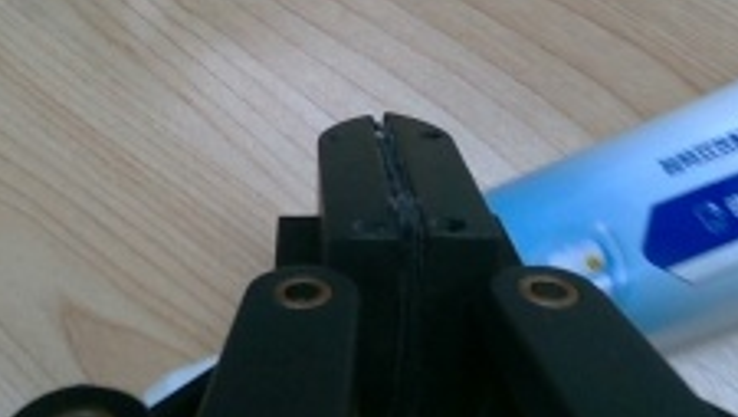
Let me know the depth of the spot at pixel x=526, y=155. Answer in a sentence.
The spot at pixel x=526, y=155 has a depth from the camera of 16.7 cm.
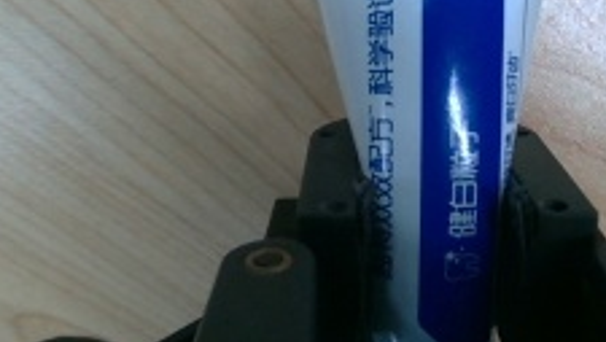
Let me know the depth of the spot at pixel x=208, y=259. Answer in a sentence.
The spot at pixel x=208, y=259 has a depth from the camera of 14.0 cm.
